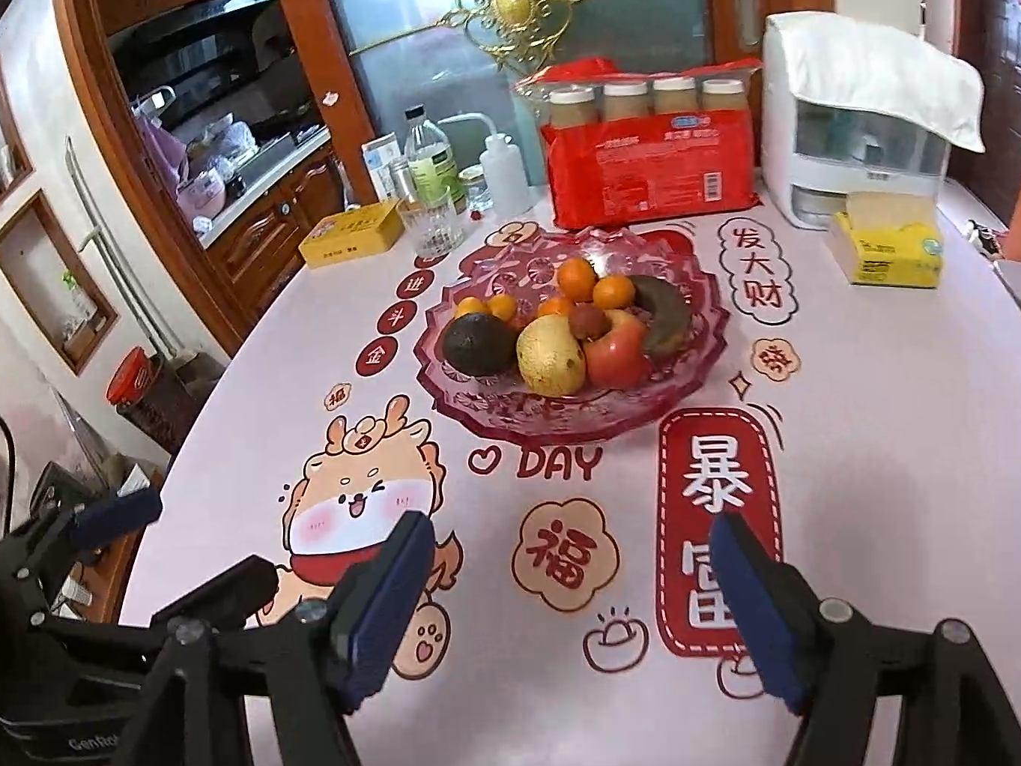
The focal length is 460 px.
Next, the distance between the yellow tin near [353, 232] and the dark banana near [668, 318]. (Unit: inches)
21.8 inches
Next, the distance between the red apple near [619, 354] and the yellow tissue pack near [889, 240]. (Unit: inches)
14.7 inches
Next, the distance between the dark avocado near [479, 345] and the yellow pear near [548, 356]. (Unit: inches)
2.4 inches
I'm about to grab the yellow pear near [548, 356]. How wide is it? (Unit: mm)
57 millimetres
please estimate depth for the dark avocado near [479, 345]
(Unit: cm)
38.1 centimetres
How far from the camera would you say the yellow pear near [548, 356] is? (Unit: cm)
37.2 centimetres
